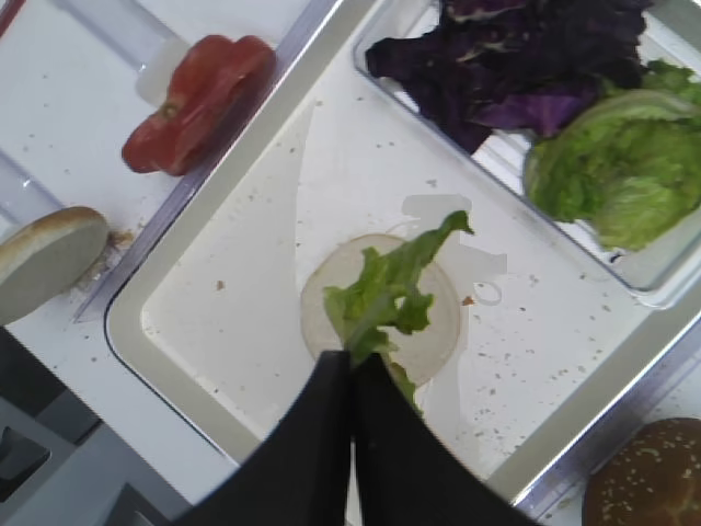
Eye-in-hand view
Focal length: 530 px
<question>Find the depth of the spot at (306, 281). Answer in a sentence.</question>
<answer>In camera coordinates, the spot at (306, 281) has a depth of 33.6 centimeters.</answer>
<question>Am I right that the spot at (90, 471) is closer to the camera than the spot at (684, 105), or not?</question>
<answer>no</answer>
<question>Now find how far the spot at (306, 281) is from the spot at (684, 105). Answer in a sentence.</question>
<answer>The straight-line distance between the spot at (684, 105) and the spot at (306, 281) is 22.3 centimeters.</answer>
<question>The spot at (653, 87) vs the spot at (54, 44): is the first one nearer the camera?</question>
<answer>yes</answer>
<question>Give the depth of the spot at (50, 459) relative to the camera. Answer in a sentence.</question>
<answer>The distance from the camera to the spot at (50, 459) is 56.0 centimeters.</answer>
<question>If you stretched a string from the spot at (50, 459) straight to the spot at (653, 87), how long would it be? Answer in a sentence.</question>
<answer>In the real scene, the spot at (50, 459) and the spot at (653, 87) are separated by 62.7 centimeters, point to point.</answer>
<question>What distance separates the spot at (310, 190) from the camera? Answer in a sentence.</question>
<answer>By my estimate, the spot at (310, 190) is 33.2 centimeters from the camera.</answer>
